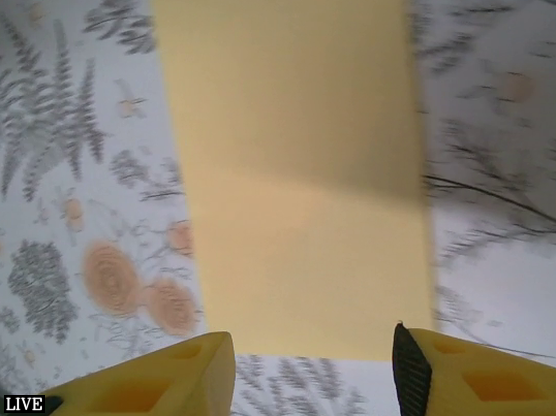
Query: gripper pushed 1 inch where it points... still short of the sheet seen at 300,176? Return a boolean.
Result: true
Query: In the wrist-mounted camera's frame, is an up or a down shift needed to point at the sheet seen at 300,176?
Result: up
